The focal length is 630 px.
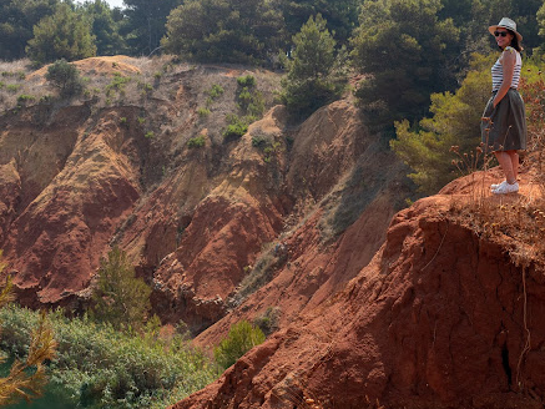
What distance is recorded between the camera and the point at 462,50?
22.0m

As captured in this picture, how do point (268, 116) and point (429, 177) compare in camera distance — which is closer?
point (429, 177)

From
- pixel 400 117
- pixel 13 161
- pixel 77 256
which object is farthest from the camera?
pixel 13 161

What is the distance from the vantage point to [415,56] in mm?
20984

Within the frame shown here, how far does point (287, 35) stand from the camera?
35.6 metres

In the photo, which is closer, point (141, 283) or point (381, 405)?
point (381, 405)

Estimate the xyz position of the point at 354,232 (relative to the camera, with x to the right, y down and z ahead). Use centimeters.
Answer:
(255, 86, 1946)

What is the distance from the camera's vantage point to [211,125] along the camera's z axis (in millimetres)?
28354

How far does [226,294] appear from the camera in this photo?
72.7ft

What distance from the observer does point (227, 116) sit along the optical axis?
28.5m

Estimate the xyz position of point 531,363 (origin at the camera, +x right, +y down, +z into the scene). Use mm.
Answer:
(1873, 1147, 4568)

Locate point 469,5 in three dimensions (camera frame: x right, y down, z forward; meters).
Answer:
(7.70, -7.78, 24.25)

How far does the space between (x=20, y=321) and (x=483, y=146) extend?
1932cm

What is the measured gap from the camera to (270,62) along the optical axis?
34.9 metres

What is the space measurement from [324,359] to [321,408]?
0.61 m

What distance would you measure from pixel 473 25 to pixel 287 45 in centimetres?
1470

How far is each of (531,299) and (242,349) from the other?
1111cm

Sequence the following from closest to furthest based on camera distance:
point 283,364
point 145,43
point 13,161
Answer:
point 283,364 → point 13,161 → point 145,43

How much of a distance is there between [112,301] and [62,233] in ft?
22.5

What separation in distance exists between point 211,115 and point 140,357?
14.2 meters

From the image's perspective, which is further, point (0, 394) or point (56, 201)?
point (56, 201)

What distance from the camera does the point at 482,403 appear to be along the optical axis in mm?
4667

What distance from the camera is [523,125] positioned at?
20.4ft
